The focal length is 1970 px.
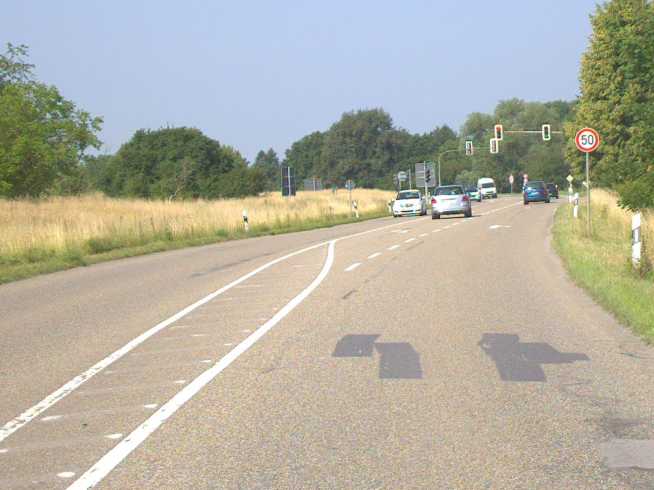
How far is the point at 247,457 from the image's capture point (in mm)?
11117

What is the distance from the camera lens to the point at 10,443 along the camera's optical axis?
11.7 meters

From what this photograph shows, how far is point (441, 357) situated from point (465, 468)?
6.67 metres

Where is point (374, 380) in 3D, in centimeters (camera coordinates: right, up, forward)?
(37, -105, 1546)

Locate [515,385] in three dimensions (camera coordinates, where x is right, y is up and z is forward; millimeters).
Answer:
(1452, -1072, 15118)

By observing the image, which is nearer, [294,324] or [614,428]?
[614,428]

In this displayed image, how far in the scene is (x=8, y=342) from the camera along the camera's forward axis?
19.4 m

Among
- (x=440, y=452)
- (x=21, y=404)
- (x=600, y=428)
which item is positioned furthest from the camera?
(x=21, y=404)

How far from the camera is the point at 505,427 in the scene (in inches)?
490

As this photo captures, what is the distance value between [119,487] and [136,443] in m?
1.74

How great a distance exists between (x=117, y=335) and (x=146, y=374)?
4269 millimetres

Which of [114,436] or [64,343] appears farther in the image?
[64,343]

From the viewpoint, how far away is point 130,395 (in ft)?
47.3

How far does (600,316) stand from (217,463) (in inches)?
488

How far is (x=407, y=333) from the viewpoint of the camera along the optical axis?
19920 millimetres

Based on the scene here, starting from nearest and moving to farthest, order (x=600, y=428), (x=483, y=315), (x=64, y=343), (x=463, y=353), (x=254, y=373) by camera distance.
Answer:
(x=600, y=428) < (x=254, y=373) < (x=463, y=353) < (x=64, y=343) < (x=483, y=315)

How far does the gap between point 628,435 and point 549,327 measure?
852cm

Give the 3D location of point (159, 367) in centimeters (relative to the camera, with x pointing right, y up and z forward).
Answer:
(-140, -101, 1645)

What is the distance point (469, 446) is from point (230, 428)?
1.63 metres

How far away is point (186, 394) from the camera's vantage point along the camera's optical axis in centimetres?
1439

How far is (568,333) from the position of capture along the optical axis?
20.2 meters

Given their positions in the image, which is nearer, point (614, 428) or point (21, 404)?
point (614, 428)

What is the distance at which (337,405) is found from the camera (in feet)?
44.6
